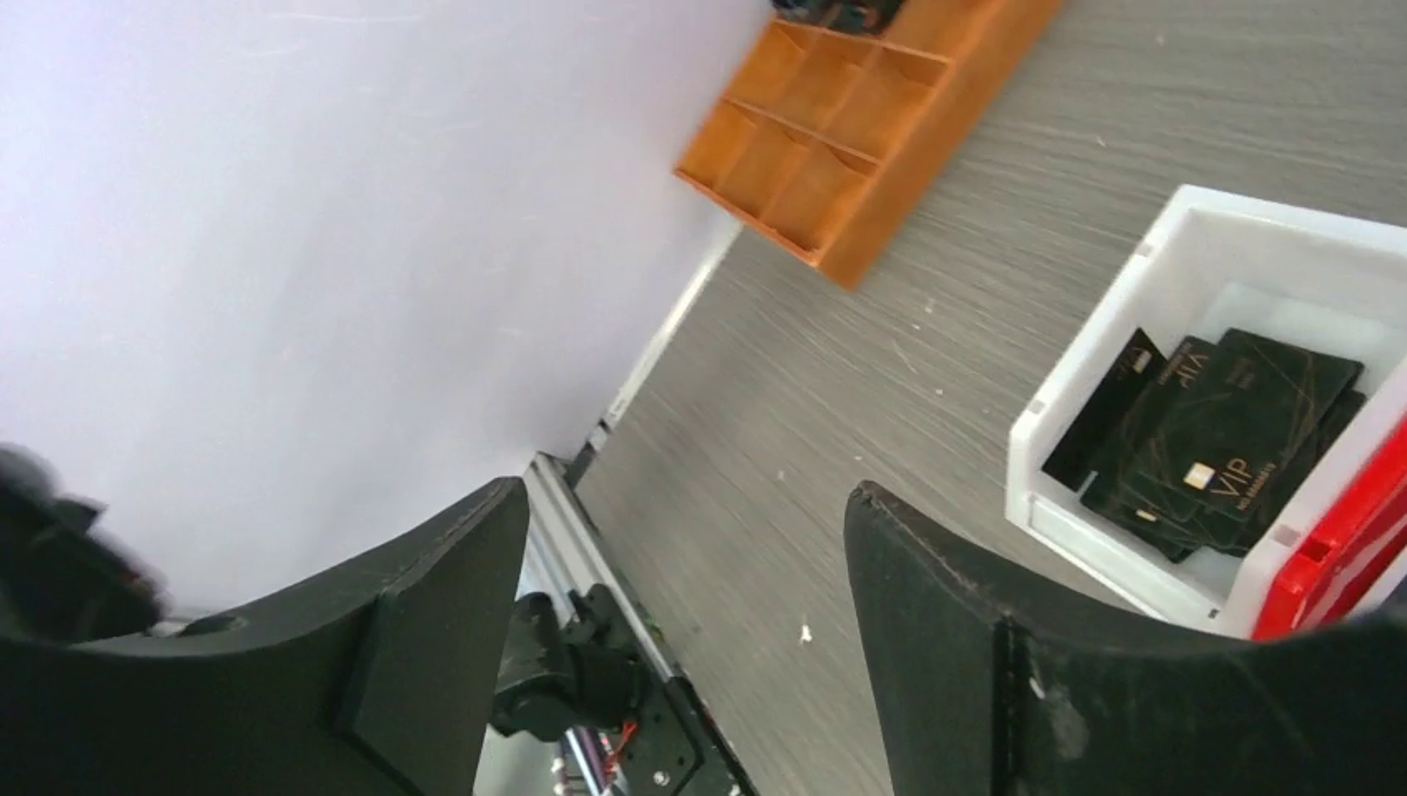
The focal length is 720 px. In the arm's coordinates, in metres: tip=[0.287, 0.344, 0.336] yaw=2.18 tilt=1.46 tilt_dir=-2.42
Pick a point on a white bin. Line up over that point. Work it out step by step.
White bin: pixel (1286, 272)
Spot straight below the gripper: (1140, 687)
Gap right in the picture ≈ 0.123 m
Gap up in the picture ≈ 0.164 m
Picture right, in the arm's axes = (cos(yaw), sin(yaw)) = (cos(2.18), sin(2.18)) = (-0.572, 0.820)
Picture up, in the arm's axes = (-sin(yaw), cos(yaw)) = (-0.820, -0.572)
Move = gap right × picture right + gap up × picture up = 0.123 × (-0.572, 0.820) + 0.164 × (-0.820, -0.572) = (-0.205, 0.007) m
Goal = tip + move = (0.287, 0.344) + (-0.205, 0.007) = (0.082, 0.351) m
Distance to move = √((-0.205)² + 0.007²) = 0.205 m
Lined up before moving (within 0.02 m)? 0.205 ≥ 0.02, so no
